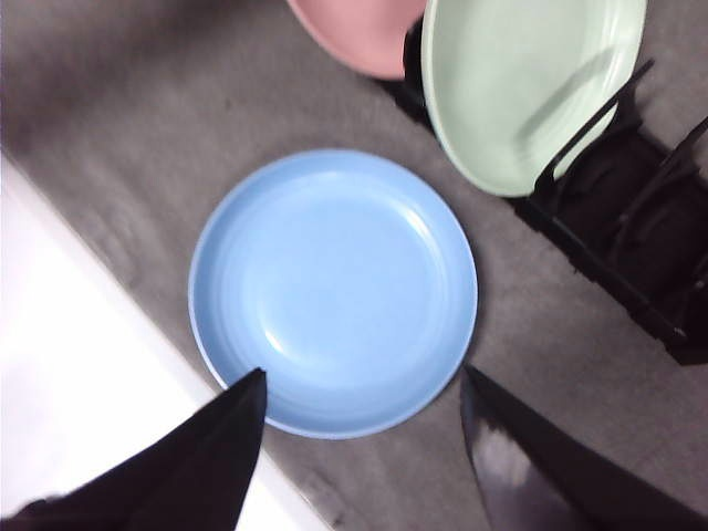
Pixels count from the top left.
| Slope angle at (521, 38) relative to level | 47° |
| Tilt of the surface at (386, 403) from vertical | 65° |
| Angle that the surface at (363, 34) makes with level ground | 28° |
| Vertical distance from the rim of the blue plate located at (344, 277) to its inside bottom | 0.021 m |
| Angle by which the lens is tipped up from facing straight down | 13° |
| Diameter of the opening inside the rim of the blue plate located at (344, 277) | 0.188 m |
